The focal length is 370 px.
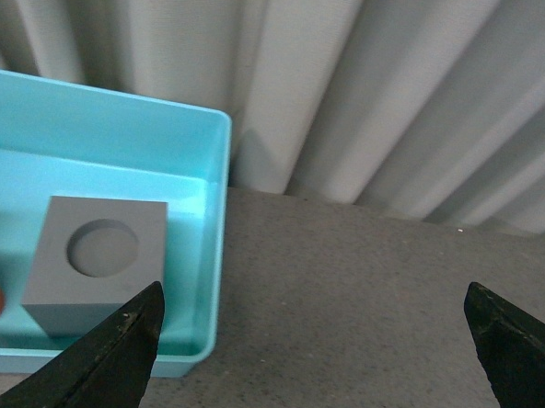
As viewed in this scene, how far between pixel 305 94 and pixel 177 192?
0.598 ft

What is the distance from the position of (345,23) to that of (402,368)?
32.6cm

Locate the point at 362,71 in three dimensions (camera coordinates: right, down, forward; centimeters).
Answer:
(8.7, -12.8, 35.3)

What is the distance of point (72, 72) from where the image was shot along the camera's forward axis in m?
0.342

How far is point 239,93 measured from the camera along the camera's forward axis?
38.9 cm

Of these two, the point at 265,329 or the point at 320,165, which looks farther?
the point at 320,165

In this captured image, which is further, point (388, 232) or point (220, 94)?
point (388, 232)

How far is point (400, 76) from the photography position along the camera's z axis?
0.342 meters

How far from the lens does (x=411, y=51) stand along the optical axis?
32.3cm

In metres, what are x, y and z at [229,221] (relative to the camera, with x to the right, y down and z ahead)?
(-0.048, 0.020, 0.414)

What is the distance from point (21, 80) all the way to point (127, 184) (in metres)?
0.134

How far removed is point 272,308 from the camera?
36.6cm

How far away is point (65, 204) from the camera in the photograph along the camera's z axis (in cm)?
29.0

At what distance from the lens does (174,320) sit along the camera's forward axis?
0.336 metres

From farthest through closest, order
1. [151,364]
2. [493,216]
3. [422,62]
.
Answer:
[493,216] → [422,62] → [151,364]

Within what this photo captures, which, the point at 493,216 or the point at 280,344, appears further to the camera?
the point at 493,216

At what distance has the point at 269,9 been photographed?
304mm

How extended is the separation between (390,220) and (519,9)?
0.261 metres

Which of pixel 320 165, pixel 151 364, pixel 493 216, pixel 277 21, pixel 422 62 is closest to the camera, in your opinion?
pixel 151 364

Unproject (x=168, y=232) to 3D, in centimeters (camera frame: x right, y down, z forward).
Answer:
(-10.9, 3.0, 38.7)

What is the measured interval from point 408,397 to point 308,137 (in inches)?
11.36

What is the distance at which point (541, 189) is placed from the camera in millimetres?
490

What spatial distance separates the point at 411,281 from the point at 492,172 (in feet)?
0.606
